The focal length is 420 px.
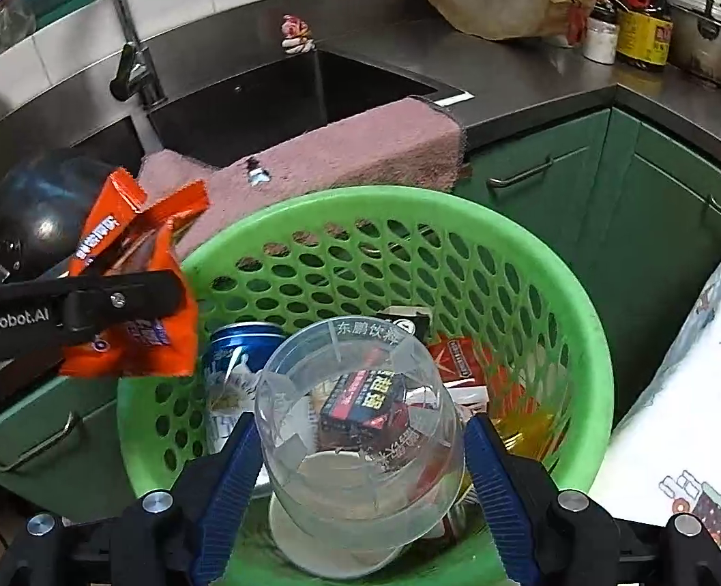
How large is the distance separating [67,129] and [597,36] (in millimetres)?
956

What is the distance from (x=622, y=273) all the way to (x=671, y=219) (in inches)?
6.93

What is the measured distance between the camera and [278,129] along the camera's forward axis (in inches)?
28.63

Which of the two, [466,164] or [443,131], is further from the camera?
[466,164]

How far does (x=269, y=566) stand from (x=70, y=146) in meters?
0.76

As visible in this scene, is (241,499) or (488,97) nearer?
(241,499)

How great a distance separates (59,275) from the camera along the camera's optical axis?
1.059 feet

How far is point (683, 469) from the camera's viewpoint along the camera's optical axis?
0.15 meters

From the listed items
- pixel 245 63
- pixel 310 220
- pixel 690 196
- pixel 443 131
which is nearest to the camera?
pixel 310 220

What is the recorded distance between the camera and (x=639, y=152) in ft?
1.83

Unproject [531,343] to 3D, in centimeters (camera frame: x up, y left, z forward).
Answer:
(-3.2, -11.2, 25.9)

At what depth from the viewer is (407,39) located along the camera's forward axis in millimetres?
683

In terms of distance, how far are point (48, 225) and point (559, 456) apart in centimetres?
51.2

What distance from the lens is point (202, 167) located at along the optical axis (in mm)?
428

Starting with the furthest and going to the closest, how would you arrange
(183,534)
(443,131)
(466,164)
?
(466,164), (443,131), (183,534)

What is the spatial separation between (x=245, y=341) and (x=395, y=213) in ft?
0.45

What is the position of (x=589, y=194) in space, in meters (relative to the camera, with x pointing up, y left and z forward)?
(0.186, -0.421, 0.677)

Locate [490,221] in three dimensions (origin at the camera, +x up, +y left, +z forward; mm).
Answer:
(47, -84, 262)

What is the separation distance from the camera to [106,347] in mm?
158

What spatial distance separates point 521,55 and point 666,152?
292 mm

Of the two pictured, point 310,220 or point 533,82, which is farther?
point 533,82

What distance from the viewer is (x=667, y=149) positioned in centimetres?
50.4

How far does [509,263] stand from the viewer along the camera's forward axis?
25.8 cm
